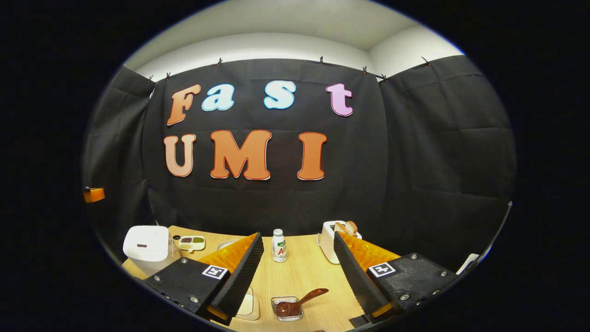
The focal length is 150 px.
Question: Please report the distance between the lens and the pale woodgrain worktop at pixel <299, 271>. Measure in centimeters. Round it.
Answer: 44 centimeters

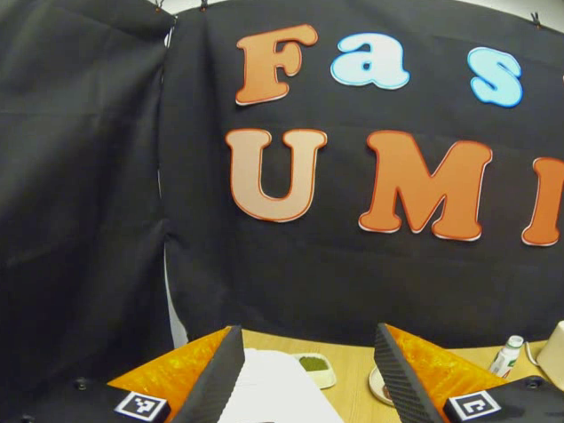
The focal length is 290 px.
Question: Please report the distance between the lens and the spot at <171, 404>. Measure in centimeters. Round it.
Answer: 7 centimeters

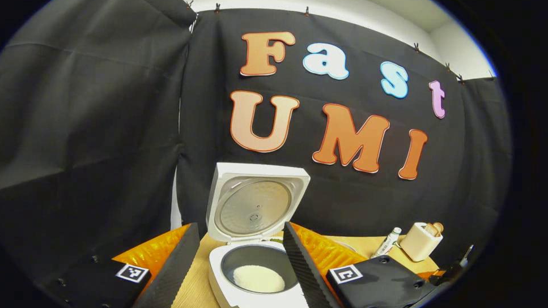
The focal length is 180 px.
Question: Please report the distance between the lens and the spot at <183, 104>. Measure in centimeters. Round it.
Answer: 86 centimeters

